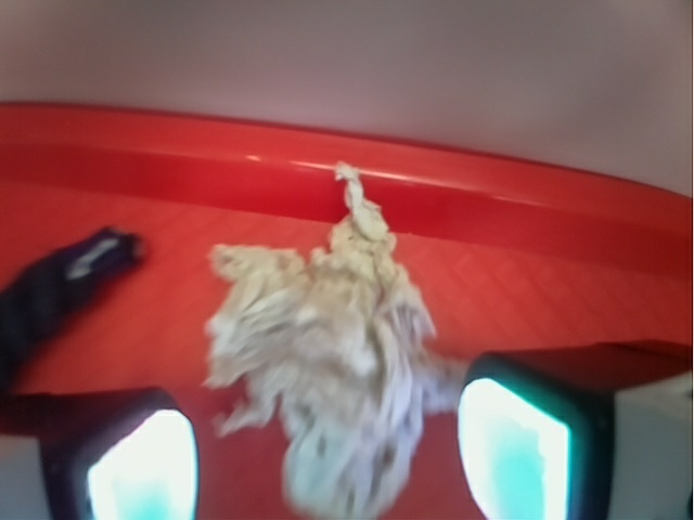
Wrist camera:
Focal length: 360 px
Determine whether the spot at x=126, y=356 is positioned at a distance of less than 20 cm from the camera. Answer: Yep.
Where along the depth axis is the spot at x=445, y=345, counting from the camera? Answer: Maybe 10.5 cm.
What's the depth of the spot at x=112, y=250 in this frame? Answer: Depth: 10.1 cm.
